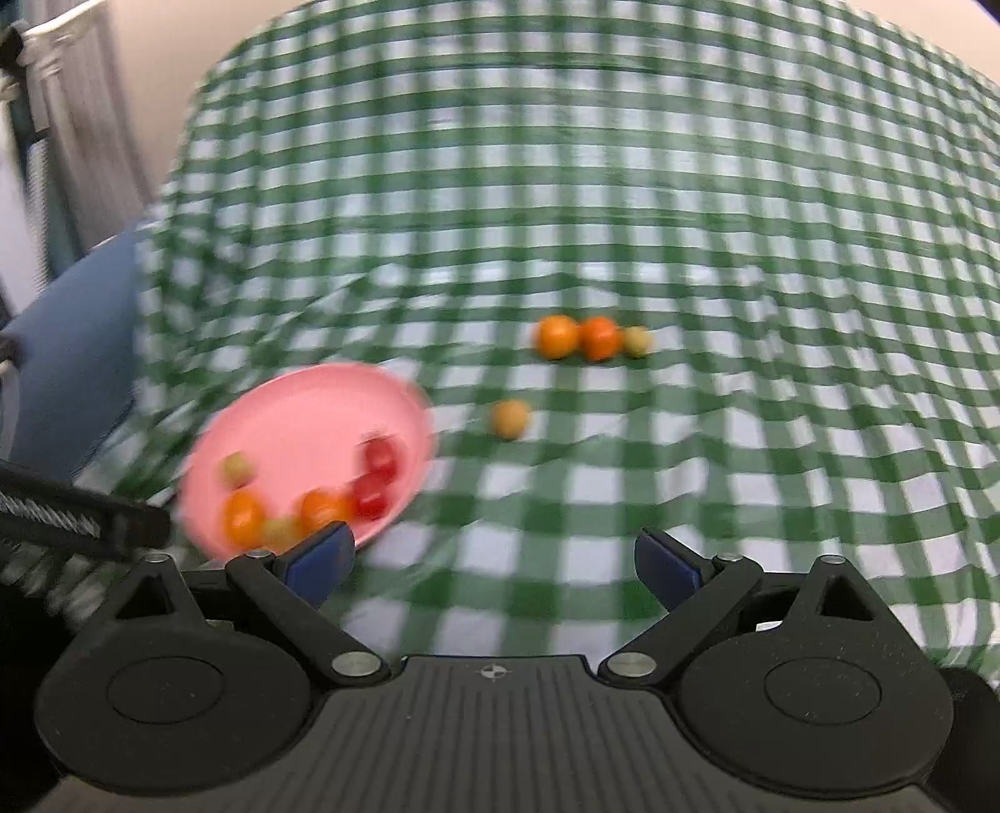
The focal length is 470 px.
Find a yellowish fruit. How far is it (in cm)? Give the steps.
Location: (511, 419)
Edges: (511, 399), (511, 440)
Span in pixels = 440 - 399 = 41 px
Physical span: about 3.0 cm
Depth = focal length * physical span / span in pixels = 470 * 3.0 / 41 = 34.4 cm
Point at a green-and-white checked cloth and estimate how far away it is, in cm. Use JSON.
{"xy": [688, 251], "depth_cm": 48.8}
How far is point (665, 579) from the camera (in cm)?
10.6
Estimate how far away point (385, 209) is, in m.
0.55
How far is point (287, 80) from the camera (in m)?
0.49
